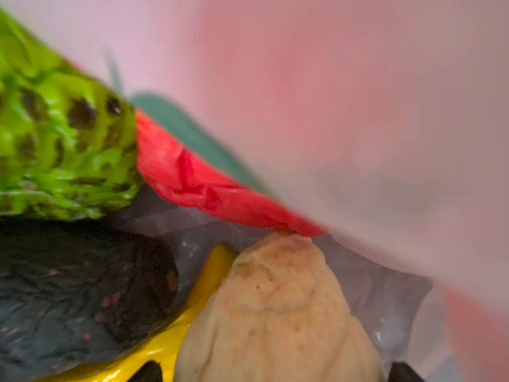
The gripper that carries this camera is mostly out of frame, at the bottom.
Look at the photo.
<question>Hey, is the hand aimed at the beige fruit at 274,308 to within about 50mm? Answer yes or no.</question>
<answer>yes</answer>
